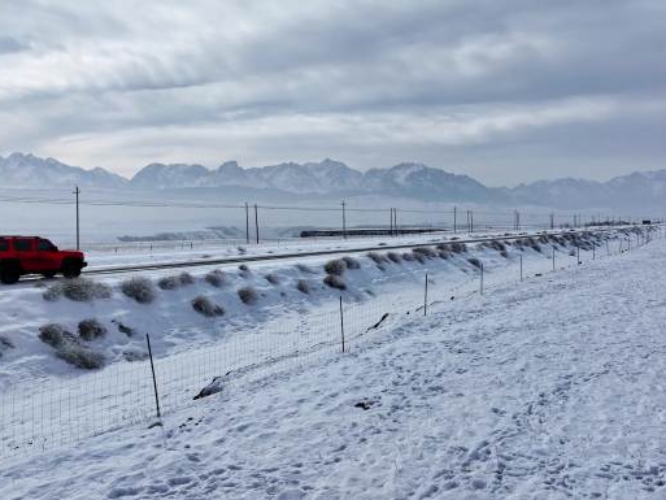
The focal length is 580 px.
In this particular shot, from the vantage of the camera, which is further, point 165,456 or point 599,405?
point 599,405

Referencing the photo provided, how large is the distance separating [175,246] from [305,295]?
48328 millimetres

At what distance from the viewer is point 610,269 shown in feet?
137

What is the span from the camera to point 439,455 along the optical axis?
375 inches

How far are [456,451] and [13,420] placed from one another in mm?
11741

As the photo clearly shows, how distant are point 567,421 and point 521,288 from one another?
21.4 meters

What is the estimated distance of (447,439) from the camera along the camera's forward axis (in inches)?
399

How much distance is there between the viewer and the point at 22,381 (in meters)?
18.5

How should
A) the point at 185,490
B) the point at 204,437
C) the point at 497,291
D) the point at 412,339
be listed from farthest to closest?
the point at 497,291 → the point at 412,339 → the point at 204,437 → the point at 185,490

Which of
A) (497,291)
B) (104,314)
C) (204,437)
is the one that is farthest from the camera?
(497,291)

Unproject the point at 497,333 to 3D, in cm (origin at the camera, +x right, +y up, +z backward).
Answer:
(547, -276, -1902)

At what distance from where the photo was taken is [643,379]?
13.3 metres

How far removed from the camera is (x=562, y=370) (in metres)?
14.2

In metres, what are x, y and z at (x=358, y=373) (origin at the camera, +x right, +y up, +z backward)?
(0.66, -3.11, -14.54)

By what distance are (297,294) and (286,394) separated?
1971 cm

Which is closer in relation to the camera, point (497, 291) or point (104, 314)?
point (104, 314)

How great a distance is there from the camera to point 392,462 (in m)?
9.32

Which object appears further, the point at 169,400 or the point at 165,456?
the point at 169,400

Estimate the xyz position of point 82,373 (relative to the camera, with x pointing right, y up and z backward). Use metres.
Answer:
(-8.52, -4.20, -19.88)

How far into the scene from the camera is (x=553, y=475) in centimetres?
872

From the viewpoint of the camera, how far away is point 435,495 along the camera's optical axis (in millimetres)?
8253

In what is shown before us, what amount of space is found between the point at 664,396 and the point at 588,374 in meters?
1.86

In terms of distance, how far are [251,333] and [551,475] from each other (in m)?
19.1
